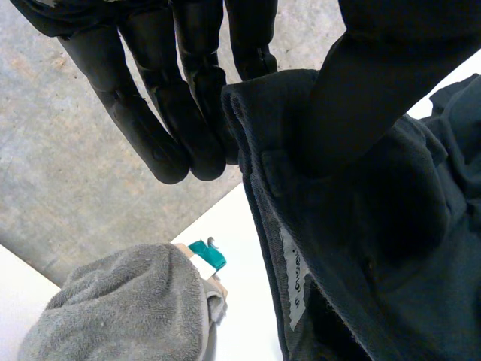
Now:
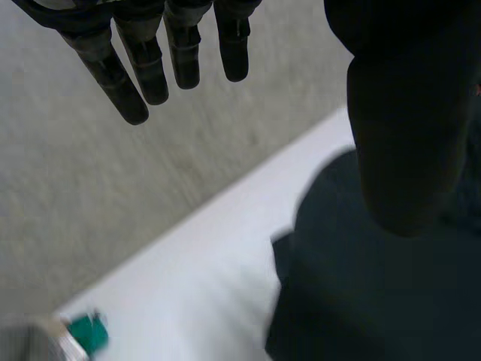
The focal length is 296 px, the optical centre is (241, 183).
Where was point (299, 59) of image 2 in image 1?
out of view
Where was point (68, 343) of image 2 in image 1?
[195, 258]
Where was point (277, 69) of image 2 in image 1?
out of view
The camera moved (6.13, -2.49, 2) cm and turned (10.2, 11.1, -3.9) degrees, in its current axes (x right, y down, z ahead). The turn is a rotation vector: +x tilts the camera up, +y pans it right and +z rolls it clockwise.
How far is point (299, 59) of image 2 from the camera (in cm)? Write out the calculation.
In image 1: out of view, so can't triangulate
Depth ≈ 77.4 cm
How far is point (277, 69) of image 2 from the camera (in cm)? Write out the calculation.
In image 1: out of view, so can't triangulate
Depth ≈ 74.7 cm
